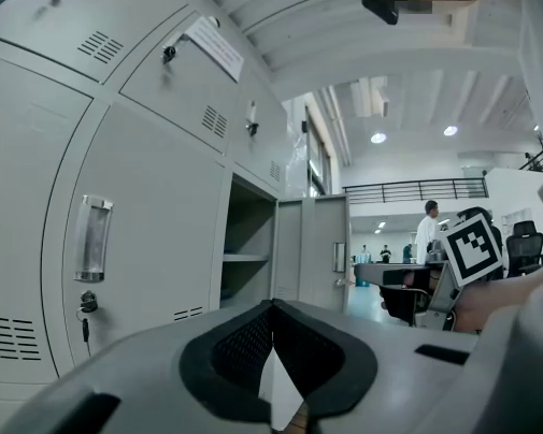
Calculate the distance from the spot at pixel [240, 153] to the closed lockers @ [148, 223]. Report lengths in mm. About 299mm, straight-line.
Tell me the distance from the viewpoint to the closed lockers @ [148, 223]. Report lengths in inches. Estimated at 8.6in.
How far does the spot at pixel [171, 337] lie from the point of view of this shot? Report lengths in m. Looks like 0.057m.
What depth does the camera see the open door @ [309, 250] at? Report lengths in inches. The camera is 20.0in from the open door @ [309, 250].
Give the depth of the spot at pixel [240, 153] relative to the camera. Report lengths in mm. About 425mm from the camera.
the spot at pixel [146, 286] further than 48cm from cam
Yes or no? No
